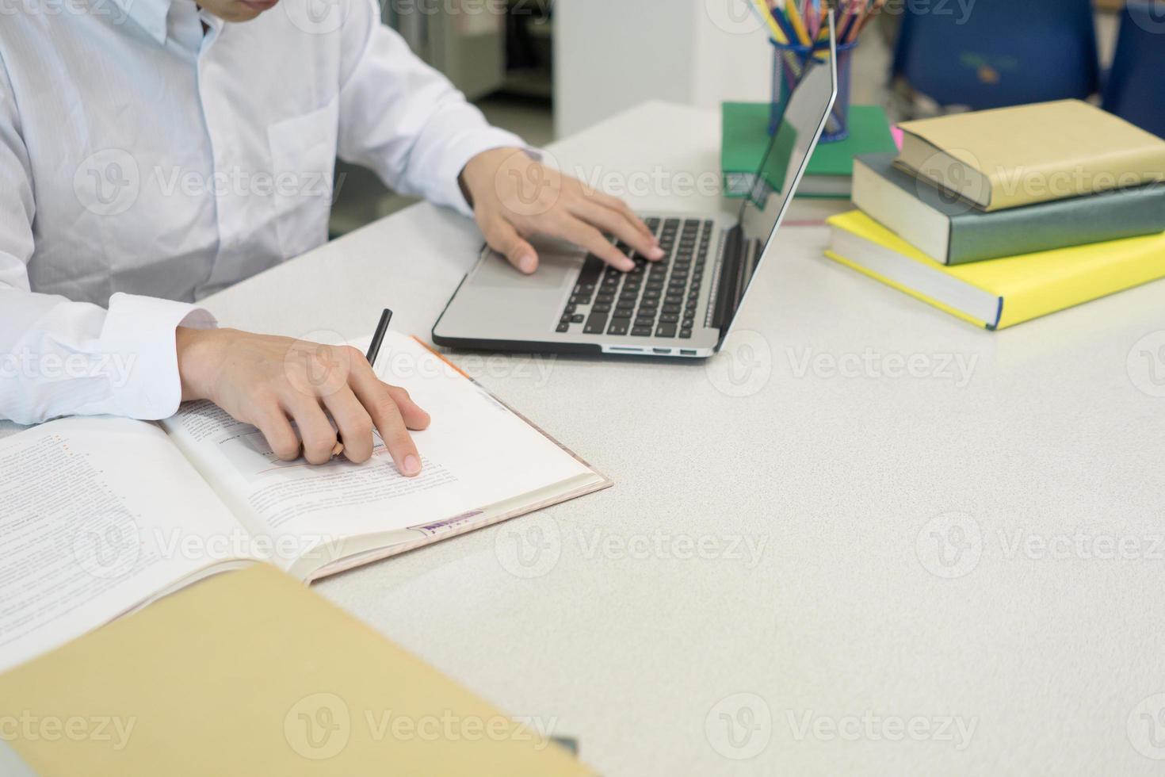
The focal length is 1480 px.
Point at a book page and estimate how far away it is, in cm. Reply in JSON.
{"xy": [374, 486], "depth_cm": 88.2}
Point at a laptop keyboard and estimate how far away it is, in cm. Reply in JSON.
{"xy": [644, 287], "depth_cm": 109.6}
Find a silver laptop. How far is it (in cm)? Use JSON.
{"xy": [649, 289], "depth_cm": 109.2}
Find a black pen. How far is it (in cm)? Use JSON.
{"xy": [371, 361], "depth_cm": 99.0}
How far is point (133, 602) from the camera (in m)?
0.80
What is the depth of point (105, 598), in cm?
79.7
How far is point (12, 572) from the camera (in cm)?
81.0
